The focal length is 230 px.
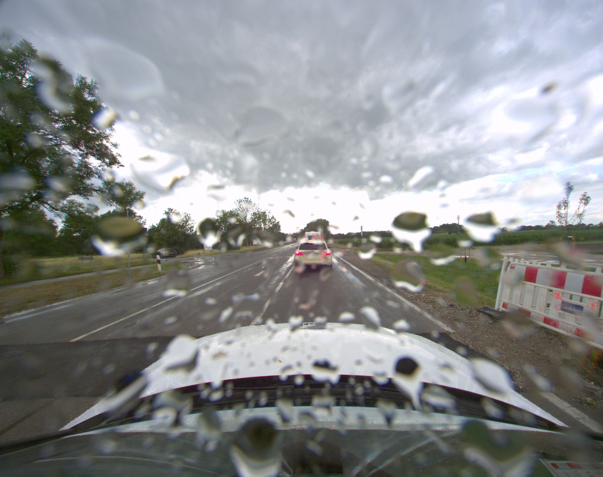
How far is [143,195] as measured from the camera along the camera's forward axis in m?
18.6

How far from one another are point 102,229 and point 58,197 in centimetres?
4666

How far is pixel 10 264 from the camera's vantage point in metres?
12.5

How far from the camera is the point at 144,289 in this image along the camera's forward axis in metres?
7.79

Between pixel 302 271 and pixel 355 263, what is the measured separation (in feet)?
16.9

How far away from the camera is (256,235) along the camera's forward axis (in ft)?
186

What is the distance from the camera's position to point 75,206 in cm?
1762

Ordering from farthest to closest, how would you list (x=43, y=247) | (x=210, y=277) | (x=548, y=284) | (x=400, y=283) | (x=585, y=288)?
(x=43, y=247) > (x=210, y=277) > (x=400, y=283) > (x=548, y=284) > (x=585, y=288)

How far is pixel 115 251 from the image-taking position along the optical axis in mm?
53188

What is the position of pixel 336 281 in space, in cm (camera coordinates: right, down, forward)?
(107, 152, 777)

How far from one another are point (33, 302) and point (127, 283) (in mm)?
2589

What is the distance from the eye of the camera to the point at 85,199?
16428 millimetres

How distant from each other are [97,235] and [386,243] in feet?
201

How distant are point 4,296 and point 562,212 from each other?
2127 centimetres

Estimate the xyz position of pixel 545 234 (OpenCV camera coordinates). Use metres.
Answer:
(39.88, -0.43, 37.57)

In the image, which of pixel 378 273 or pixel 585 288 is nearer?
pixel 585 288

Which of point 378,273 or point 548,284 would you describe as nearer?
point 548,284

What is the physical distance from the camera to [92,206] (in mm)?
18566

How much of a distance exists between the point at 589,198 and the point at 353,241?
153ft

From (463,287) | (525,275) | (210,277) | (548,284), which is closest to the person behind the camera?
(548,284)

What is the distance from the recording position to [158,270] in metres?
13.3

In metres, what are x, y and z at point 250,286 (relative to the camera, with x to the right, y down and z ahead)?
(-1.81, 1.60, 7.41)

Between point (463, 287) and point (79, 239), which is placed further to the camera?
point (79, 239)
